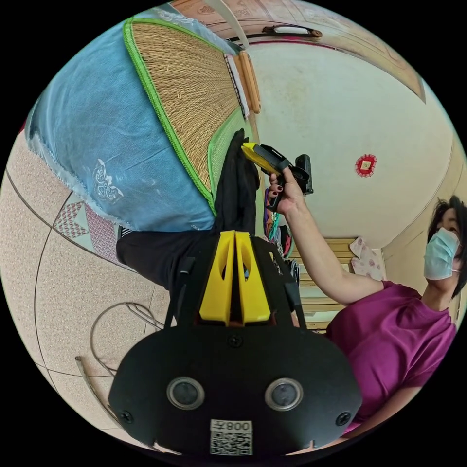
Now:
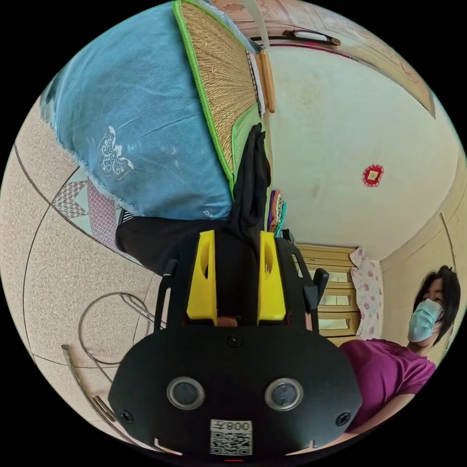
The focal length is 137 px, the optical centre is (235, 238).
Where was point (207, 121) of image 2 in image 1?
[177, 153]
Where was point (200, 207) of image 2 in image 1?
[186, 223]
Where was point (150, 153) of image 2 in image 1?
[134, 184]
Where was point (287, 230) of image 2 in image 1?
[284, 226]
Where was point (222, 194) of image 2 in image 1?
[203, 211]
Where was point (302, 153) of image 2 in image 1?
[292, 149]
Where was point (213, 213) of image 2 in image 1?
[199, 227]
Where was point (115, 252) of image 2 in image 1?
[117, 265]
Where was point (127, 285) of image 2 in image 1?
[131, 295]
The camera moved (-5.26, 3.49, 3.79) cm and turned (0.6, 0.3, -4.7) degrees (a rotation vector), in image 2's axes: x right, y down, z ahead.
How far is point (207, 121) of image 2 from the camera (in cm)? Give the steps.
Same point in image 1: (177, 153)
Lens distortion: too large to triangulate
Depth ~ 19.2 cm
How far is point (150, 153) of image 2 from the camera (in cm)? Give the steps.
Same point in image 1: (134, 184)
Lens distortion: too large to triangulate
Depth ~ 22.7 cm
